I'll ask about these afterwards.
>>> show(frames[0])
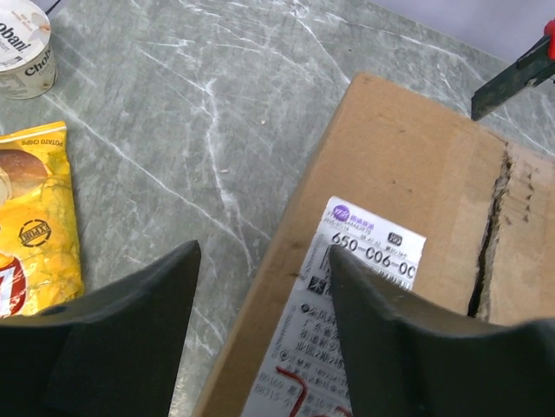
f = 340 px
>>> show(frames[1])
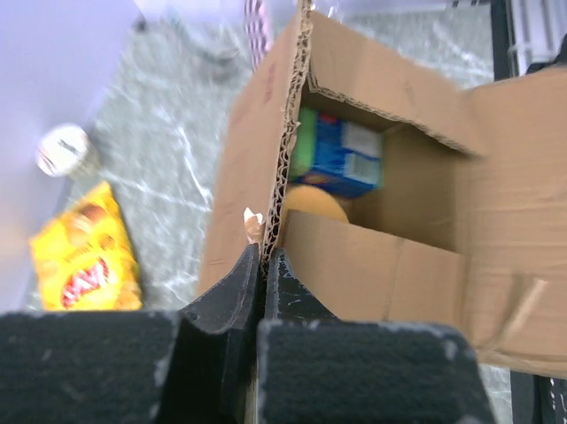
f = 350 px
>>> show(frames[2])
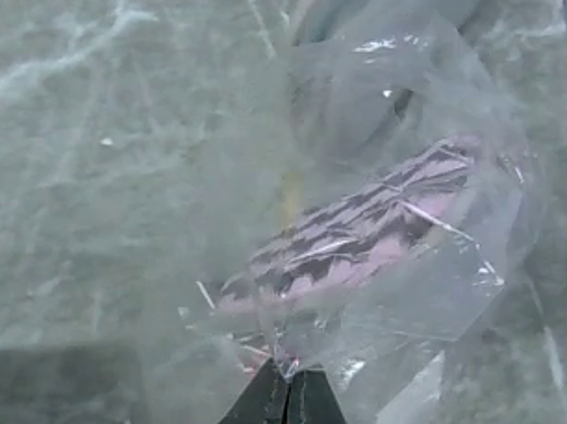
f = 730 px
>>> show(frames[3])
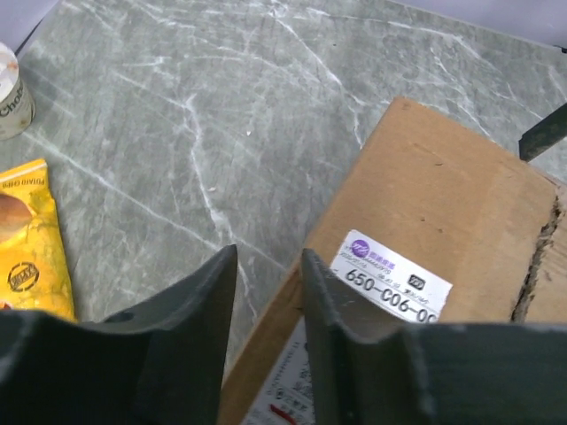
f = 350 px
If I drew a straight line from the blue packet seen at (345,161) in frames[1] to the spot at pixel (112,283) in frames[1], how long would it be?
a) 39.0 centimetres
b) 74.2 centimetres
a) 39.0 centimetres

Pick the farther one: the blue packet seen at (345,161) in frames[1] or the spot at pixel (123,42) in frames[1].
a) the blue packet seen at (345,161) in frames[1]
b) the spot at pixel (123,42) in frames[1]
b) the spot at pixel (123,42) in frames[1]

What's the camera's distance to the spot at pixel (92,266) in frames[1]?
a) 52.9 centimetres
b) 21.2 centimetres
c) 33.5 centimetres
a) 52.9 centimetres

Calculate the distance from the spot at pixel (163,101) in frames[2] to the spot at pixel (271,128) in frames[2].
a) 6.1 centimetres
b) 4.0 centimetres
a) 6.1 centimetres

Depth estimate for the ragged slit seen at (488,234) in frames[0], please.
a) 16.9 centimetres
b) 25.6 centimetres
a) 16.9 centimetres

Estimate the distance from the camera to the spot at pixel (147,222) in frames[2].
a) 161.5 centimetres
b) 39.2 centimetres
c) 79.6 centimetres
b) 39.2 centimetres

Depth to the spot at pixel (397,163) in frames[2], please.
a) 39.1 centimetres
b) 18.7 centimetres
a) 39.1 centimetres

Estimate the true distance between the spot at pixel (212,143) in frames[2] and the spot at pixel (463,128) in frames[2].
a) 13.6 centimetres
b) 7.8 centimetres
a) 13.6 centimetres

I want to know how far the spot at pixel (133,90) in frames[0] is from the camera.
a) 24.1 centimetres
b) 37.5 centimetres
b) 37.5 centimetres

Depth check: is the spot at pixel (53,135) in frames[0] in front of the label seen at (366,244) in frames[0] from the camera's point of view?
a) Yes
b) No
b) No

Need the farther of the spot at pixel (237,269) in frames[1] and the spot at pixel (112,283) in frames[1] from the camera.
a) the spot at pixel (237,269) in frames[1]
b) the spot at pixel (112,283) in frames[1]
b) the spot at pixel (112,283) in frames[1]

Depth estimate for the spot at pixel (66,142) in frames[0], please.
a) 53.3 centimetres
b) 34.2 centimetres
b) 34.2 centimetres

